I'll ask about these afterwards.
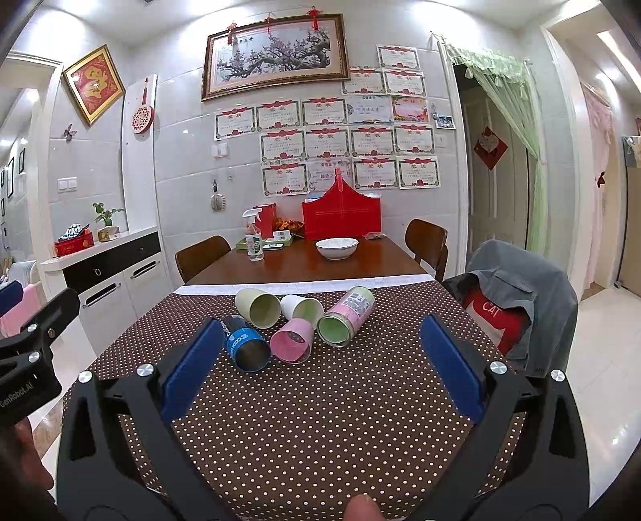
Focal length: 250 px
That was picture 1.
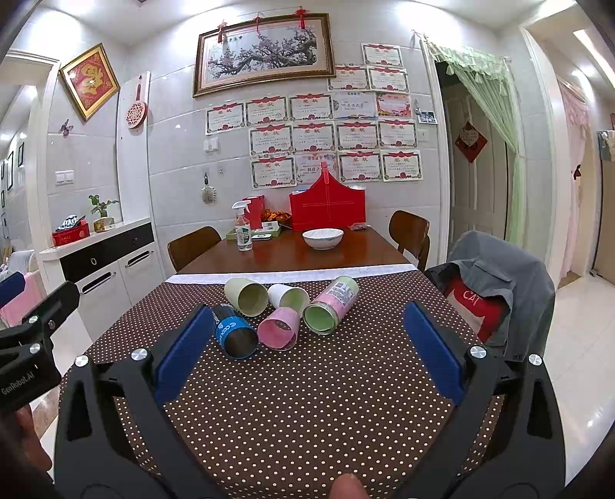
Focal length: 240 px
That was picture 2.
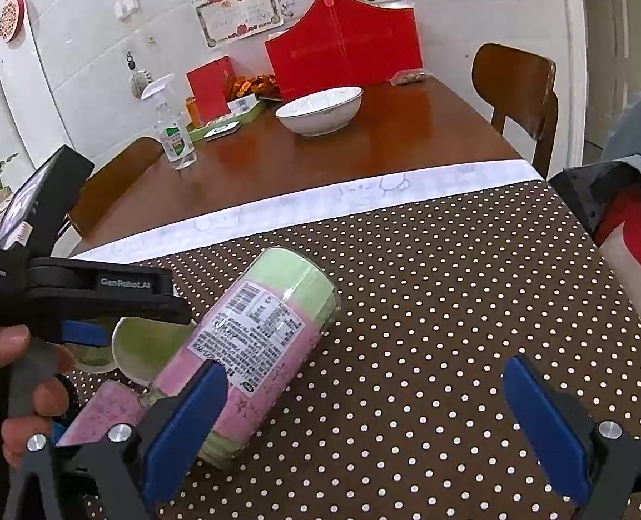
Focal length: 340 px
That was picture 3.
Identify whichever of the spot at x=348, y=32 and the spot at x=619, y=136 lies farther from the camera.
The spot at x=348, y=32
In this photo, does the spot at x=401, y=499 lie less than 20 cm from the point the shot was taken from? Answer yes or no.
Yes
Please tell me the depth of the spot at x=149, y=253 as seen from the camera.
44.5 cm
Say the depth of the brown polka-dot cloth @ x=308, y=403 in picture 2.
27.0 cm
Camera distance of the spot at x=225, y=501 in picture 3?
16.6 cm
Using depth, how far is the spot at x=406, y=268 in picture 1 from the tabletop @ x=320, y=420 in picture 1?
61.4 cm
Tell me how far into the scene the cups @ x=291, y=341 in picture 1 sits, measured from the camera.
40.0 cm
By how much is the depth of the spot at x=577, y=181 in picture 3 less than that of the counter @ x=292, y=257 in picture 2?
52.0 cm
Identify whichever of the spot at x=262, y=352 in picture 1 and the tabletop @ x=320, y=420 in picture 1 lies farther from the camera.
The spot at x=262, y=352 in picture 1
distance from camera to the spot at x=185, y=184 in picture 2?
147.6 cm
